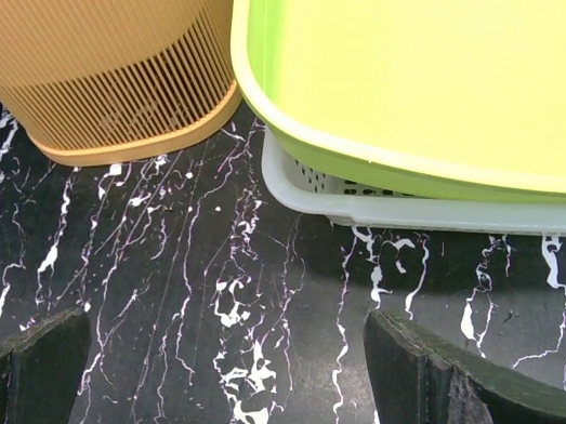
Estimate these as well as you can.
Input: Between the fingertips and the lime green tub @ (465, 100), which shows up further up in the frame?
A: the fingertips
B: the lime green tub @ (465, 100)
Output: B: the lime green tub @ (465, 100)
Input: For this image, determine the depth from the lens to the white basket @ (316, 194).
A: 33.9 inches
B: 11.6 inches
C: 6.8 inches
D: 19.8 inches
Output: B: 11.6 inches
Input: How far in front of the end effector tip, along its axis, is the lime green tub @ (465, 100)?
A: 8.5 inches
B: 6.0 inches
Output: A: 8.5 inches
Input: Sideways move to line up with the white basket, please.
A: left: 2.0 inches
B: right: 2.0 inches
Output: B: right: 2.0 inches
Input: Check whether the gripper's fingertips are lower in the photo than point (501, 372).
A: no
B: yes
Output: A: no
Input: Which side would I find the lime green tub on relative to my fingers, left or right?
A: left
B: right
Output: B: right
